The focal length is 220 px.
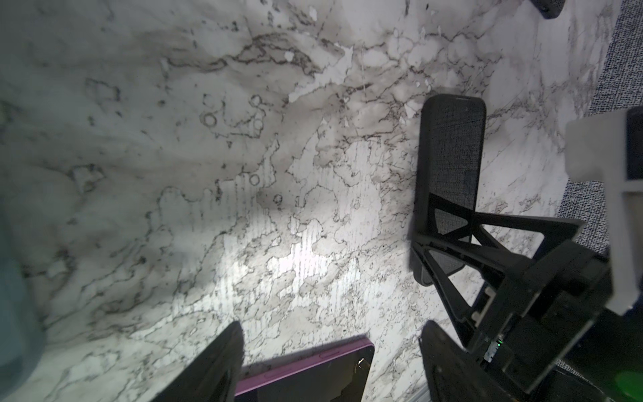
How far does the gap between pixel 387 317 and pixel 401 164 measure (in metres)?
0.131

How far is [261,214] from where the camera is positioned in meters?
0.119

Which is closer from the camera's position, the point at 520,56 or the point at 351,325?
the point at 351,325

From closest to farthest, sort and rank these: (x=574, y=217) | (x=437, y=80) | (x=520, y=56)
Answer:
1. (x=437, y=80)
2. (x=520, y=56)
3. (x=574, y=217)

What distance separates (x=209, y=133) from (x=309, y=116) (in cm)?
5.0

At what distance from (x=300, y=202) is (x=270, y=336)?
0.267 ft

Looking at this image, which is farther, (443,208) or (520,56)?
(520,56)

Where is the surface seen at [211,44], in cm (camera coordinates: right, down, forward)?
(-4.9, -6.2, 9.1)

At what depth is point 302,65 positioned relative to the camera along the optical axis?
11.4 centimetres

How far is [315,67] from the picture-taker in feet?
0.385

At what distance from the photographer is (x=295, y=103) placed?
0.116 metres

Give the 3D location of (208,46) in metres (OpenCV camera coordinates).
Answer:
(-0.050, -0.061, 0.091)

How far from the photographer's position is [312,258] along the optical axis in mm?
145

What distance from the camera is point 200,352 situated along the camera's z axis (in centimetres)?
7.8

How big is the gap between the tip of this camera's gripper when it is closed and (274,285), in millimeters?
52

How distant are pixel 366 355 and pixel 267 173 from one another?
6.50 inches

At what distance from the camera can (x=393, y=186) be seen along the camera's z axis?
0.565 ft

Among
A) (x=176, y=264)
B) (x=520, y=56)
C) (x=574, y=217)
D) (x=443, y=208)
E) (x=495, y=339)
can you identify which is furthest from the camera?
(x=574, y=217)

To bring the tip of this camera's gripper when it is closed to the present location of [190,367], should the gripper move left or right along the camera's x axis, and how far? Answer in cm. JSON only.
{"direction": "left", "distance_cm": 4.5}

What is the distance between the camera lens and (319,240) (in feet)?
0.475

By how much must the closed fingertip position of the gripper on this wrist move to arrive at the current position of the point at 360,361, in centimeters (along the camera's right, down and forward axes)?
(2.6, 7.0, 9.2)

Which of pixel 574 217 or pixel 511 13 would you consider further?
pixel 574 217

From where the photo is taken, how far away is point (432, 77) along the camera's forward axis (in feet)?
0.553

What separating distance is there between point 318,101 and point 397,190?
0.291 feet

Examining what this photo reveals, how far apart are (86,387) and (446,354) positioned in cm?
14.4

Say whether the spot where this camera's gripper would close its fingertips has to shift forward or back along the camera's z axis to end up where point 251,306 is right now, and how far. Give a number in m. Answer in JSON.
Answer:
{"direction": "forward", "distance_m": 0.034}

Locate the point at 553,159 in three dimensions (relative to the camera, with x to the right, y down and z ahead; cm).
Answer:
(37.6, -7.4, 37.8)
